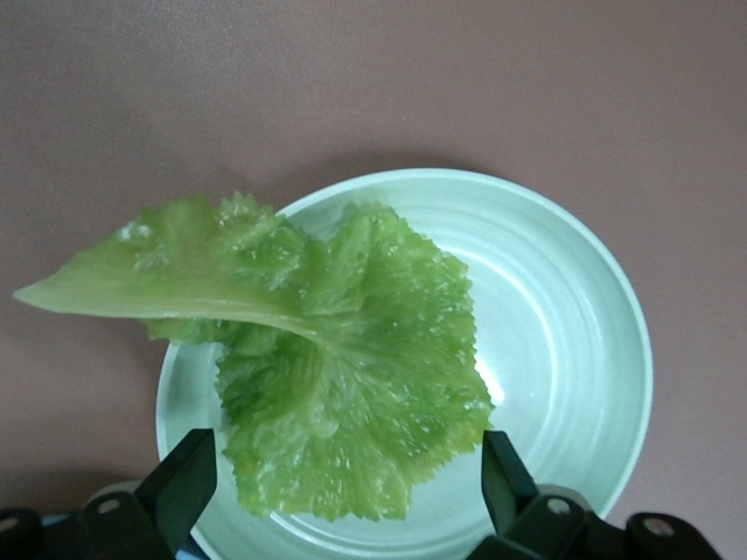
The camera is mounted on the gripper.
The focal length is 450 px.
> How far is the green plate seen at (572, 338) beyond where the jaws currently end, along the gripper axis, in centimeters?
4.1 centimeters forward.
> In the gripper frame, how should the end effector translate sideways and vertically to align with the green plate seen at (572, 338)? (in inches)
The gripper should go 3.8 inches to the right and 1.4 inches up.
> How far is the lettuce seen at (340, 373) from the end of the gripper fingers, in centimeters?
The lettuce seen at (340, 373) is 3.0 centimeters away.
